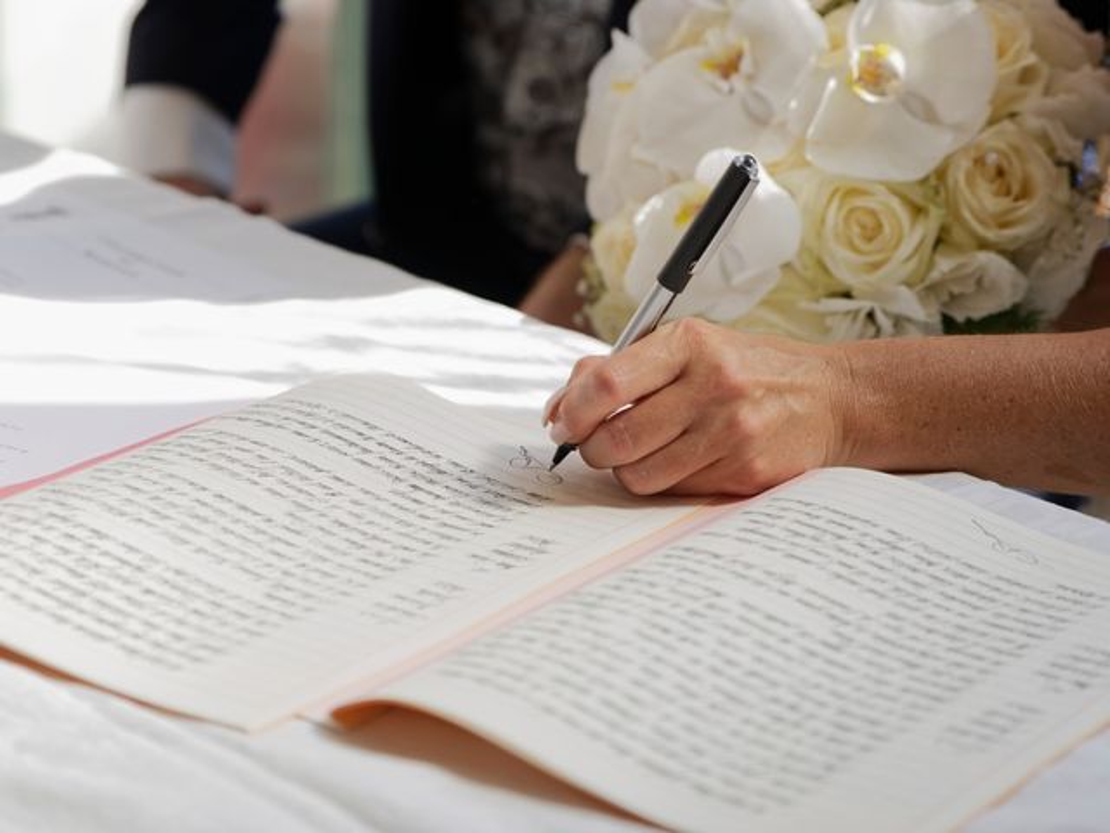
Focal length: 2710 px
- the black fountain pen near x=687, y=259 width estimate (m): 0.011
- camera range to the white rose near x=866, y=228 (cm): 100.8
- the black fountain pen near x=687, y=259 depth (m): 0.931
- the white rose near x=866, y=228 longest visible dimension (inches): 2.4
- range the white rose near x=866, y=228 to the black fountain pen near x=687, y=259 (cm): 10.5
